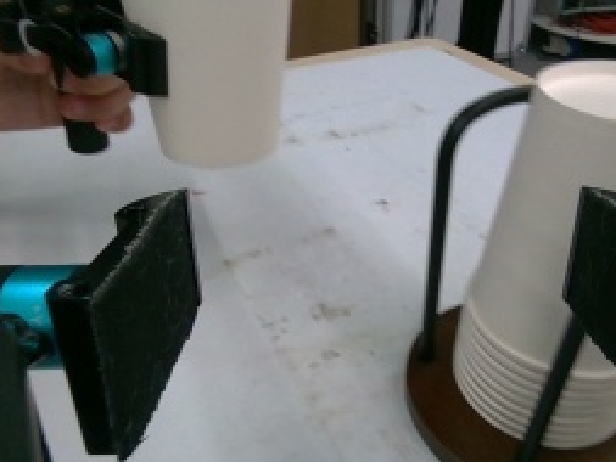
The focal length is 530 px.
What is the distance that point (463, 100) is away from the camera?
1.721 feet

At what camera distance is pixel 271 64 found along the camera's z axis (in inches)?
8.62

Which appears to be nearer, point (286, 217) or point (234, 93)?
point (234, 93)

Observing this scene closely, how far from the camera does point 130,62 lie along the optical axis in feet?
0.681

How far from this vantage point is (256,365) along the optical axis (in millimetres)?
259

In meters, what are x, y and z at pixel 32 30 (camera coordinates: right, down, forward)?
(-0.103, -0.076, 0.208)

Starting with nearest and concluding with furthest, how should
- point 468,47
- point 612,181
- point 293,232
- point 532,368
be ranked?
point 612,181 < point 532,368 < point 293,232 < point 468,47

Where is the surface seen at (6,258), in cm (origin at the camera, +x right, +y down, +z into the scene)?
(-19.0, 1.8, 34.4)

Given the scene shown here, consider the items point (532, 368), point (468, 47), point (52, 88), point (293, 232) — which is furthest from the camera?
point (468, 47)

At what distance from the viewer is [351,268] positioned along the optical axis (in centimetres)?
31.6

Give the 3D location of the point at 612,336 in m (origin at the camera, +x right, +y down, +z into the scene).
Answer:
(0.056, 0.019, 0.093)

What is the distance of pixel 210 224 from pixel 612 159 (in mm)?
267

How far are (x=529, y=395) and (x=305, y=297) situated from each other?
13.8 cm

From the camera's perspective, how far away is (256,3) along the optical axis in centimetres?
20.0

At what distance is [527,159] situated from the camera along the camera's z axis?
164 millimetres

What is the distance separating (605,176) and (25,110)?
299 millimetres

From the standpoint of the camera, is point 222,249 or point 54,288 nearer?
point 54,288

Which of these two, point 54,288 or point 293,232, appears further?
point 293,232

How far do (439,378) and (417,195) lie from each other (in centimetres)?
17.8

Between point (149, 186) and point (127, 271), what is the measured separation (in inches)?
13.60

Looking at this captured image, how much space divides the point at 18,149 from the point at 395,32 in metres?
1.806

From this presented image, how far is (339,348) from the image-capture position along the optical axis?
264 mm

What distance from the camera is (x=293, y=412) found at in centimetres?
23.5
